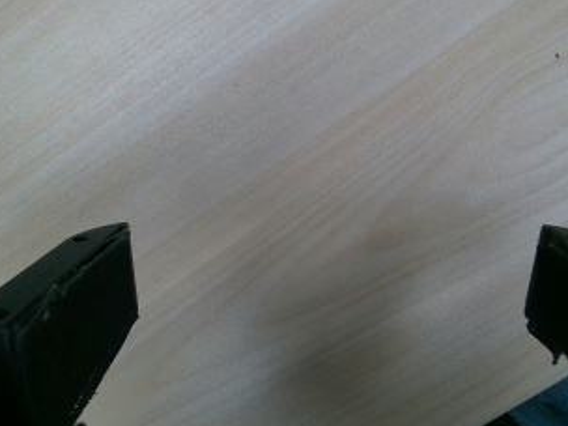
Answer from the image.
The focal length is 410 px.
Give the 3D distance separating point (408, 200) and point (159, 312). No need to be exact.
0.09 m
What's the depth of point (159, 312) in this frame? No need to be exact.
0.13 m
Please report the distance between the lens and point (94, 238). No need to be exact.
0.08 m
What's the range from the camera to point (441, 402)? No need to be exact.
0.13 m
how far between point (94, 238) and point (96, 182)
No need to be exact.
0.06 m
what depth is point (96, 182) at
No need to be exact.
0.13 m
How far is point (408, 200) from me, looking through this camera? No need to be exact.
0.13 m
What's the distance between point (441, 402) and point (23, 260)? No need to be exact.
0.15 m
